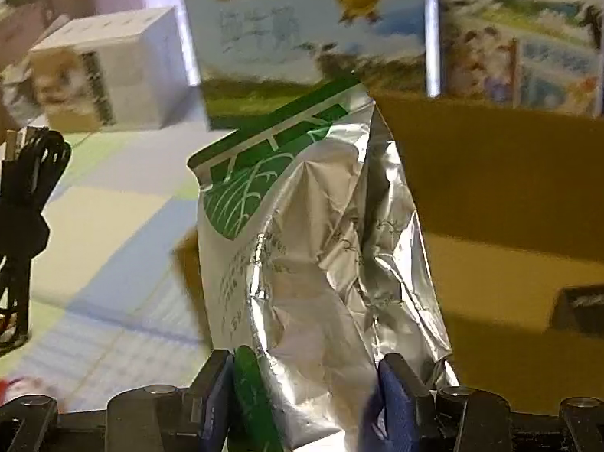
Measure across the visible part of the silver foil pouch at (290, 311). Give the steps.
Real span: about 5.7 cm
Edges: (210, 324), (434, 290)
Span in the image = sqrt((434 - 210)^2 + (324 - 290)^2) = 227 px
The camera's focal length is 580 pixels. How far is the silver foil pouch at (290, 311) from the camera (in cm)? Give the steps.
Depth = focal length * real span / span in the image = 580 * 5.7 / 227 = 14.6 cm
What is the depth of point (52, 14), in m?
1.82
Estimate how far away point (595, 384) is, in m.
0.23
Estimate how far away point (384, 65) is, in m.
0.60
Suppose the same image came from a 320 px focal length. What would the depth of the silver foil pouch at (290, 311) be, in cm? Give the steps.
Depth = focal length * real span / span in the image = 320 * 5.7 / 227 = 8.0 cm
